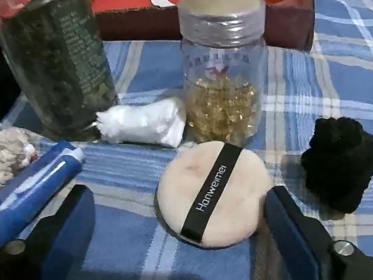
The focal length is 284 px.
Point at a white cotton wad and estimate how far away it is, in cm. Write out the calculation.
Location: (143, 124)
Endpoints: (96, 116), (185, 123)
Size in the image = sqrt((185 - 96)^2 + (123 - 116)^2) = 89 px
Actual size: about 5.0 cm
Depth = focal length * actual size / size in the image = 284 * 5.0 / 89 = 16.0 cm
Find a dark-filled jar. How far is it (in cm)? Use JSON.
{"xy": [52, 43], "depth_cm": 12.8}
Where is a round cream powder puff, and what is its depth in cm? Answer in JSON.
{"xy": [212, 195], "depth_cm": 12.1}
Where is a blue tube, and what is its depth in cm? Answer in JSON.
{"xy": [28, 195], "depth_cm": 13.0}
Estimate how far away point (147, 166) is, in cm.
15.1
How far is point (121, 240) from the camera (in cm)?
12.3
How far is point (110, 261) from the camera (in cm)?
11.5
